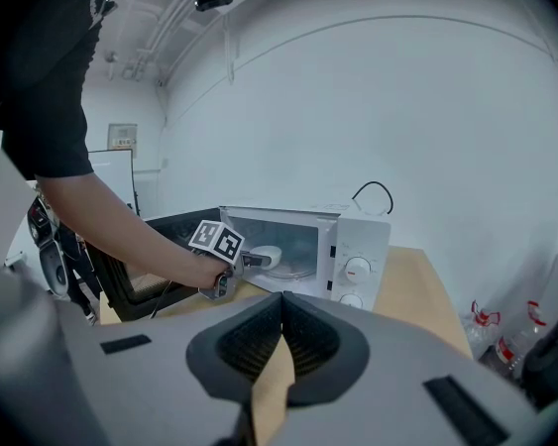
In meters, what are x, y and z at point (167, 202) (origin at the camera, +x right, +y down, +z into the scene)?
(-1.712, -0.299, 2.017)

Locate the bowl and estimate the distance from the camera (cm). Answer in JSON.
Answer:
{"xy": [274, 255], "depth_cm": 41.6}

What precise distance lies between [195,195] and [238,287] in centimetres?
138.6

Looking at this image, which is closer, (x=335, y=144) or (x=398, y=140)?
(x=398, y=140)

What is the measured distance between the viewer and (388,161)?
56.1 cm

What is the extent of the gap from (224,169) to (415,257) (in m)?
1.359

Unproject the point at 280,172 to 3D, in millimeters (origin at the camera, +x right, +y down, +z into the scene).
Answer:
(11, -304, 881)

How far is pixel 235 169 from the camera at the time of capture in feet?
3.560

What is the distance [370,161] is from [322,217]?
571 mm

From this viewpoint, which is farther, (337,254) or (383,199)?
(383,199)

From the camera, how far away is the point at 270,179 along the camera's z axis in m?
0.936

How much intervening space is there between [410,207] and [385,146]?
31.1 centimetres

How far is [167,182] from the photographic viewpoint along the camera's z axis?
191.0 cm

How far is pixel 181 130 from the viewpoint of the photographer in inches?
57.21

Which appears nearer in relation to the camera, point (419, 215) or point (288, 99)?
point (419, 215)

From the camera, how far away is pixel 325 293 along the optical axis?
292 millimetres

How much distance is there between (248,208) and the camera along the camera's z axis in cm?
36.0

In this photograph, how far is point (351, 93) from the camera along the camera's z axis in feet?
1.825
